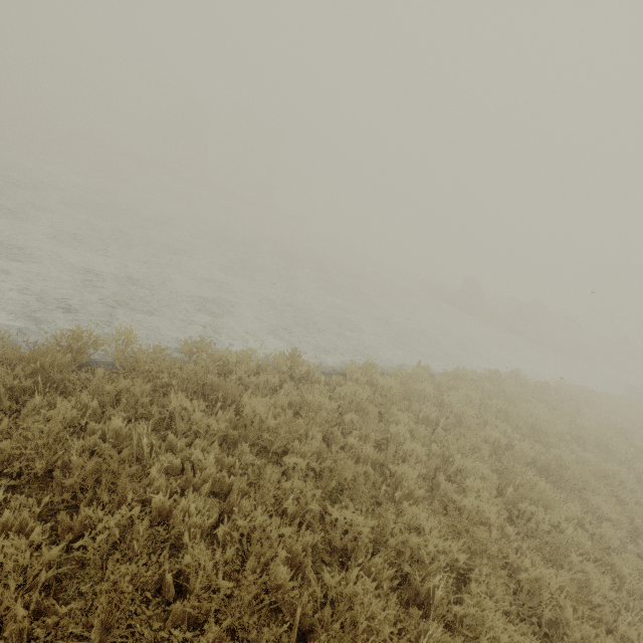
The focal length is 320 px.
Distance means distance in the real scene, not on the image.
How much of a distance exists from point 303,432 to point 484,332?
21.9 m

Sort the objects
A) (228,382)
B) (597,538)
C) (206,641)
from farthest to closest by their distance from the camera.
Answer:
(597,538), (228,382), (206,641)

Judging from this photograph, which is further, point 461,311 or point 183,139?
point 183,139

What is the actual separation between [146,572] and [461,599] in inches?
134

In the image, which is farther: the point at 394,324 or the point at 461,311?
the point at 461,311

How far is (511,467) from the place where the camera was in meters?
6.20

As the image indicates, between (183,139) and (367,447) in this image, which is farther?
(183,139)

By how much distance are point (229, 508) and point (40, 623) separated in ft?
5.24

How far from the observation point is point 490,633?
2936 mm

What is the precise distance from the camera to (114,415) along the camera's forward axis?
4137 millimetres

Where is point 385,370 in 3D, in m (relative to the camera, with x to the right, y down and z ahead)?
(1.85, 1.41, 9.30)

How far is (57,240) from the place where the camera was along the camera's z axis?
946 centimetres

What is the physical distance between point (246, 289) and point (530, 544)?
33.3 ft

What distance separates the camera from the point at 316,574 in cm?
338

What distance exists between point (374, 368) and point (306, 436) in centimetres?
339

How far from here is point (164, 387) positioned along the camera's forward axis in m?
4.93

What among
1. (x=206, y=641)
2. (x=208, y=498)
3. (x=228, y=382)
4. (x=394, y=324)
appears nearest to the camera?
(x=206, y=641)

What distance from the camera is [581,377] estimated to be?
20.8 metres

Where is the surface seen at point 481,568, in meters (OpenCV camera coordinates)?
(1.85, 2.85, 3.72)

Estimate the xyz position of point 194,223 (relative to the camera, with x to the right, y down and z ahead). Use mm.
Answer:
(-7900, -6089, 19984)

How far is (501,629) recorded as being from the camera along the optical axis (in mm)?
3059
